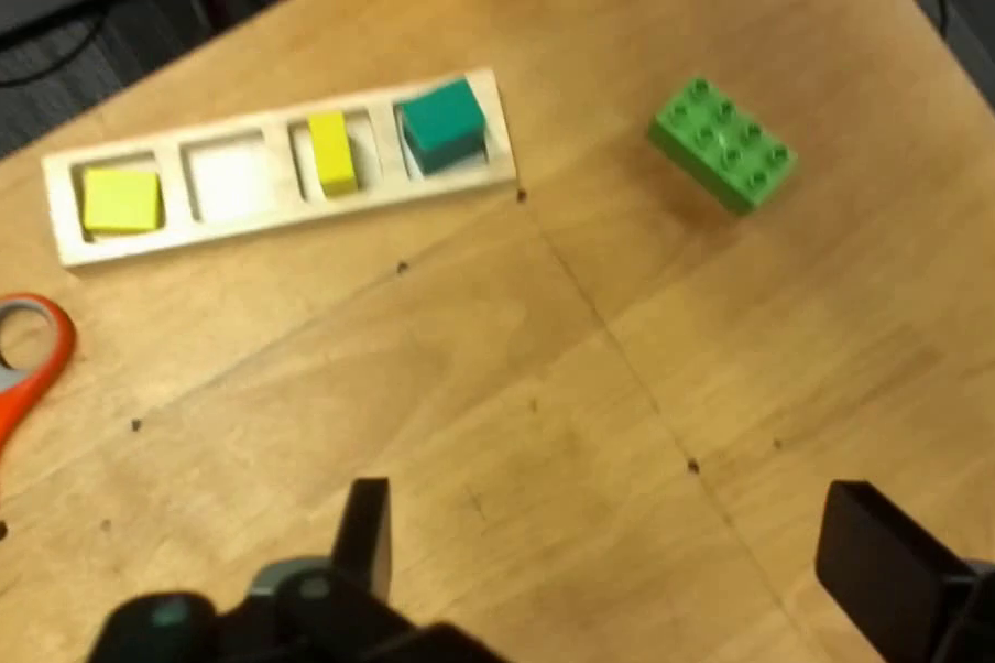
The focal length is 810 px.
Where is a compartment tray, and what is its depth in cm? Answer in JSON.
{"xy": [171, 186], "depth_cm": 37.2}
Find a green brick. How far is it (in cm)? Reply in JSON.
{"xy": [723, 143], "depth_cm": 37.6}
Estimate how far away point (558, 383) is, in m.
0.381
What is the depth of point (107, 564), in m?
0.363
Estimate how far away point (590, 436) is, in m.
0.379
